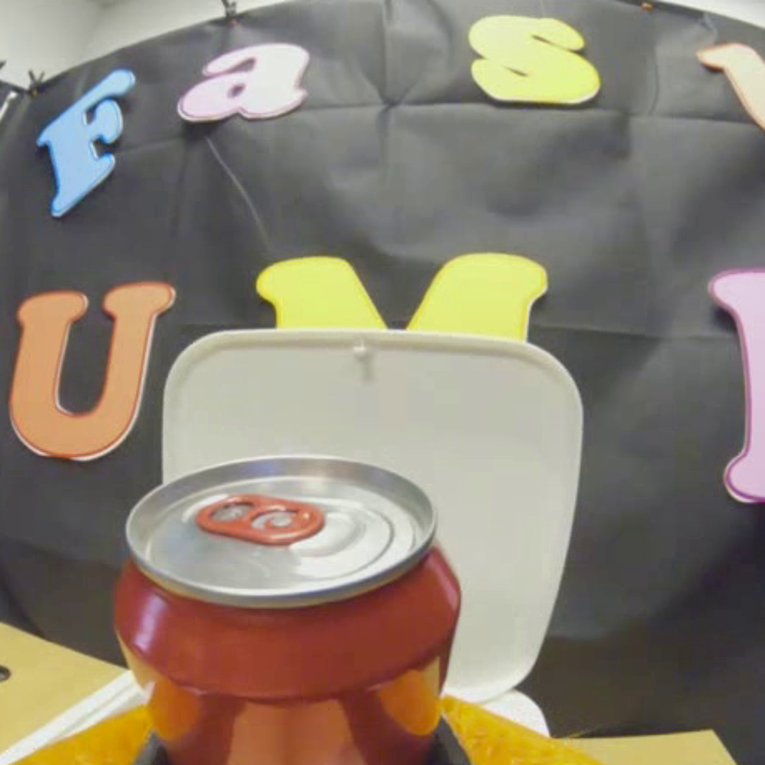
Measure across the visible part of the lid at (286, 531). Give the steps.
Real size: about 5.5 cm
Endpoints: (125, 531), (433, 531)
Size in pixels = 433 - 125 = 308 px
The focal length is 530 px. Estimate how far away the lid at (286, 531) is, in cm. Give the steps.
Distance from the camera = focal length * real size / size in pixels = 530 * 5.5 / 308 = 9.5 cm
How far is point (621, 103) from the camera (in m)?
0.483
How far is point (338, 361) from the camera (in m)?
0.240
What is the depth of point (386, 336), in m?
0.233
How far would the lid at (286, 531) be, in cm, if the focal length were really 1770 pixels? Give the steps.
Distance from the camera = focal length * real size / size in pixels = 1770 * 5.5 / 308 = 31.6 cm
